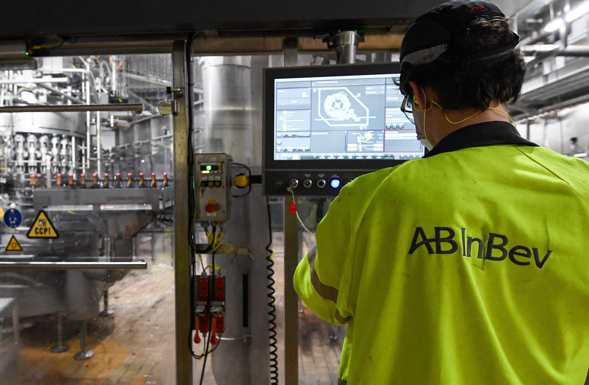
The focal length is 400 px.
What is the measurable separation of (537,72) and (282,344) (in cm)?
792

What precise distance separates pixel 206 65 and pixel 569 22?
378 cm

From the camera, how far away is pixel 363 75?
1.83 m

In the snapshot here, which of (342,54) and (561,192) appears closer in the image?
(561,192)

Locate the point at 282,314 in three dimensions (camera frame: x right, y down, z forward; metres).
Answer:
(-0.08, 0.72, 2.34)

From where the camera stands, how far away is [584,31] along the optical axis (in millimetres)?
6836

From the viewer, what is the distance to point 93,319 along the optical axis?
229 cm

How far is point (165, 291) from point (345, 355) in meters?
1.57

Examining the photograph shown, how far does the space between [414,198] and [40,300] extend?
7.95ft

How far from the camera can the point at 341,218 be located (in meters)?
0.86

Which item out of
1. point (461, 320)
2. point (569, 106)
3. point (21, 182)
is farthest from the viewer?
point (569, 106)

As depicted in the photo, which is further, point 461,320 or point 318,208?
point 318,208

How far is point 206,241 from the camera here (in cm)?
226

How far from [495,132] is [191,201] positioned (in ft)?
5.21

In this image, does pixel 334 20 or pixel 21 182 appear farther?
pixel 21 182

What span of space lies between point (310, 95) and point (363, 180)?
106cm

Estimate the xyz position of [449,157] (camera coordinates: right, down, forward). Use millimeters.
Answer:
(298, -68, 806)

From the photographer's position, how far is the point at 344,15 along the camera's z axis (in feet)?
5.99

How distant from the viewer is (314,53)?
2.26 meters

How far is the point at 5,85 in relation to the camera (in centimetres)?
229

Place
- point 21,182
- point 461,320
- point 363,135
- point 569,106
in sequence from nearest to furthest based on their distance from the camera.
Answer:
point 461,320 → point 363,135 → point 21,182 → point 569,106

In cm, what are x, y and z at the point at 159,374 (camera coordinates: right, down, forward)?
(-80, 108, 226)

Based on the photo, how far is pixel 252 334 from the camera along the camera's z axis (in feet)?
7.65
